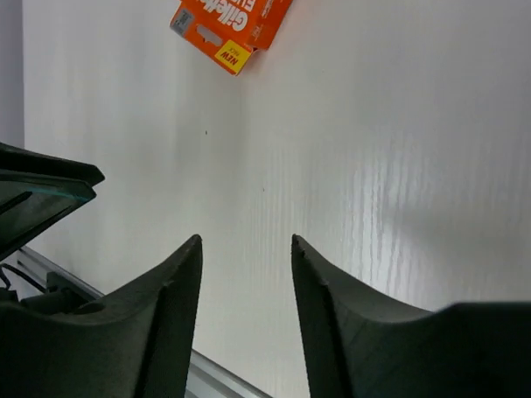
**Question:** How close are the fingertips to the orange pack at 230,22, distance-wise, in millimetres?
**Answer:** 175

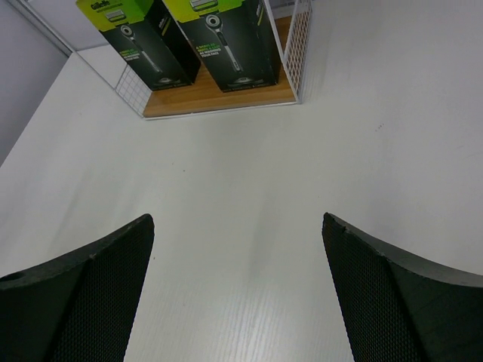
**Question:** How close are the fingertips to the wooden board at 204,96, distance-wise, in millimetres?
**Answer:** 391

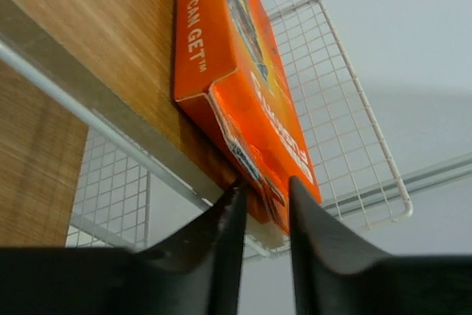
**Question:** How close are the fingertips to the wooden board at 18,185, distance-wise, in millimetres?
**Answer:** 187

